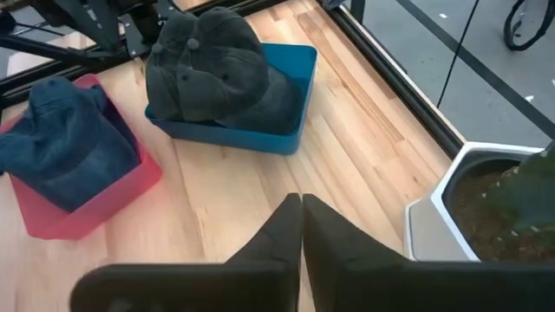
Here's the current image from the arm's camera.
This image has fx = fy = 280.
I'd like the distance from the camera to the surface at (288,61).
49.9 cm.
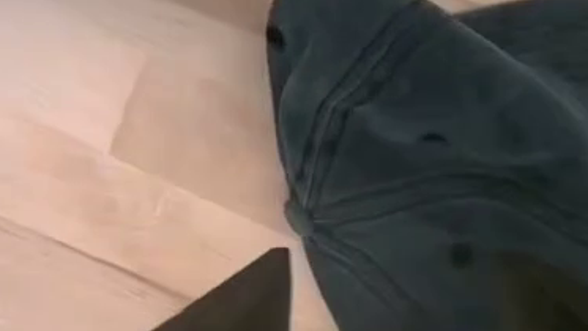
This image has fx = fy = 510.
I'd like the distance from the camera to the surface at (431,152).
18.4 cm.
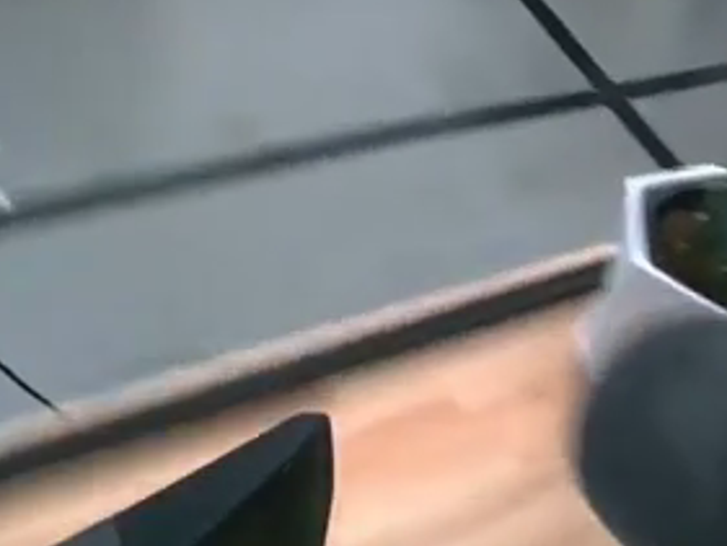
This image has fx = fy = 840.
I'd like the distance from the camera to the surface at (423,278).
179.9 cm.
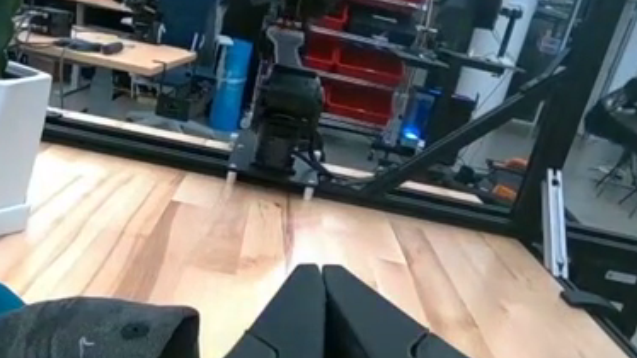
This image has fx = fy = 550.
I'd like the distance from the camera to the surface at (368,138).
475.3 cm.
